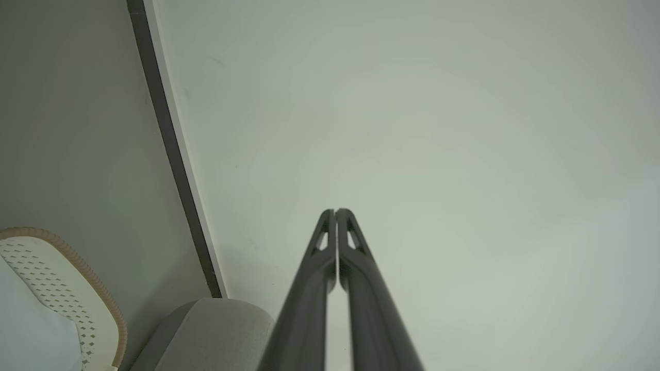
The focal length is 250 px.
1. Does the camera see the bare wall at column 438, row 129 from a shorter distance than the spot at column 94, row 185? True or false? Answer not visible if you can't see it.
False.
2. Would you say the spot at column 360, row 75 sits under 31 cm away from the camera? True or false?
False.
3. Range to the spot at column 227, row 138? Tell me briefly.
69.7 cm from the camera.
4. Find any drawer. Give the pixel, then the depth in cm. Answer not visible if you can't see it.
not visible
